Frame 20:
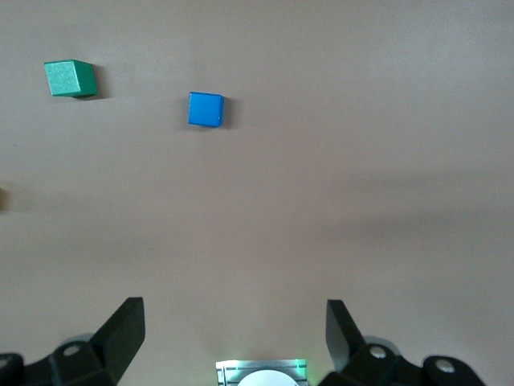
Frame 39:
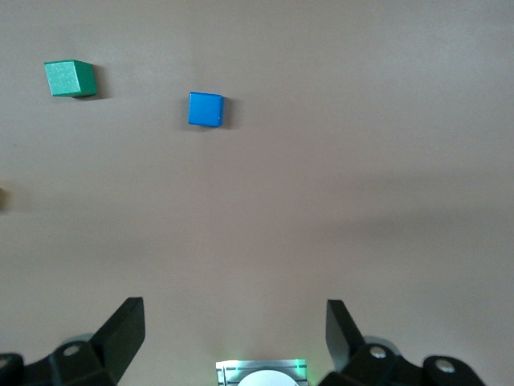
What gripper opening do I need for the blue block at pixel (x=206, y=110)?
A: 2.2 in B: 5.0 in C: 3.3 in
A
